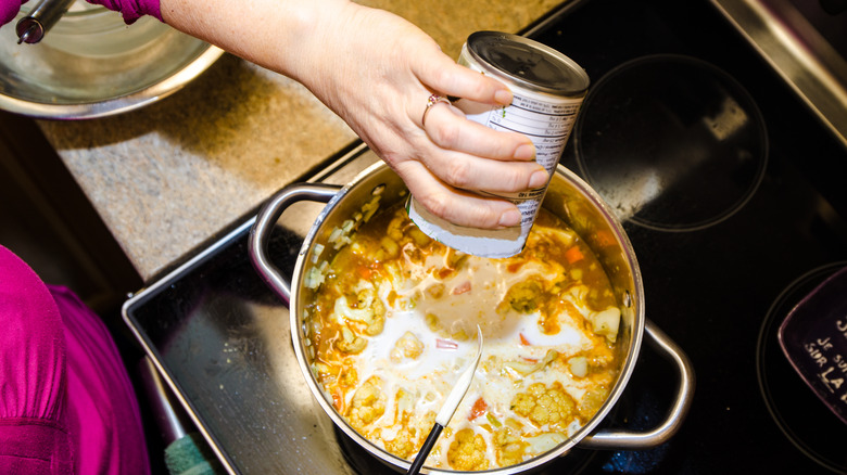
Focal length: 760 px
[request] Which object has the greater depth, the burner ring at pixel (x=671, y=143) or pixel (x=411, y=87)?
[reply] the burner ring at pixel (x=671, y=143)
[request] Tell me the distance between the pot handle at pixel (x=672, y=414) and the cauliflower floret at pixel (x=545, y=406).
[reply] roughly 9.4 centimetres
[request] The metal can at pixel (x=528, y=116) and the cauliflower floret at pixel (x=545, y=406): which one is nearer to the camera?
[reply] the metal can
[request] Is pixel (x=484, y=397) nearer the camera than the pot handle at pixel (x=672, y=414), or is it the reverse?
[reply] the pot handle at pixel (x=672, y=414)
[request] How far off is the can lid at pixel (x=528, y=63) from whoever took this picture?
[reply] roughly 42.6 centimetres
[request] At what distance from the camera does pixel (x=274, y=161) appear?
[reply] roughly 60.5 centimetres
